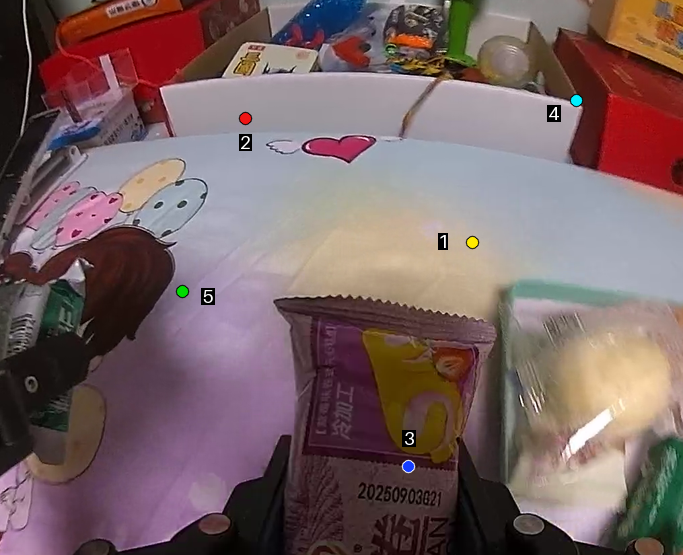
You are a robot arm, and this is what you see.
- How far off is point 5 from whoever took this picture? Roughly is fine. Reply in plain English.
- Estimated at 0.24 m.
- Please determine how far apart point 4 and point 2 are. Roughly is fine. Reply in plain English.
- 0.31 m
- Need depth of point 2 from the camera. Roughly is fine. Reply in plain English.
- Around 0.38 m.
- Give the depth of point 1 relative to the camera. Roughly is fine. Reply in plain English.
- It's roughly 0.25 m from the lens.
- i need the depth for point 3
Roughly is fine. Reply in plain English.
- Roughly 0.08 m from the viewpoint.
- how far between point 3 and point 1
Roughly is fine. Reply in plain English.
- roughly 0.19 m
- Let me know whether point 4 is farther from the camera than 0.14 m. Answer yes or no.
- Yes
